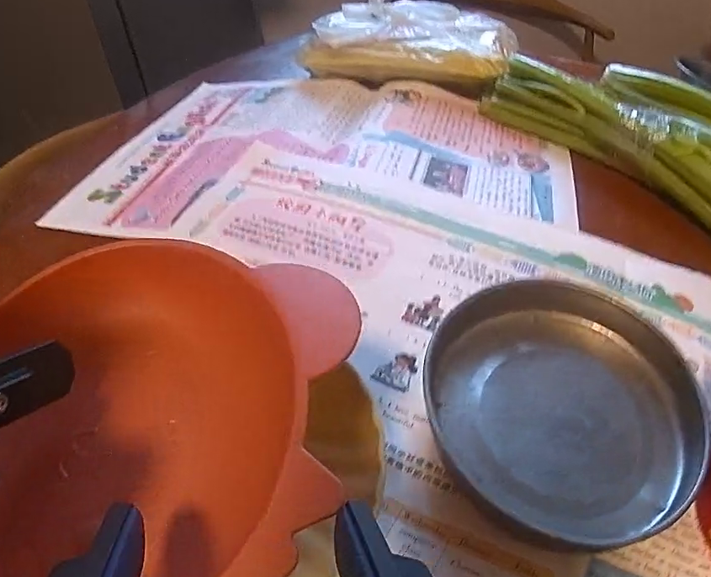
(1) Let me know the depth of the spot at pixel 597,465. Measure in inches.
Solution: Around 7.9 in.
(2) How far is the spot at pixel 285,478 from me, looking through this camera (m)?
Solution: Depth: 0.111 m.
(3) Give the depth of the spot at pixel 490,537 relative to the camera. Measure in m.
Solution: 0.178 m.
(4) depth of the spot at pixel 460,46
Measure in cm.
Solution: Around 46.0 cm.
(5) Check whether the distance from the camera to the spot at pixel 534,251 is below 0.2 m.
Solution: no
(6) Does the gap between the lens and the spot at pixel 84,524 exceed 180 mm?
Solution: no
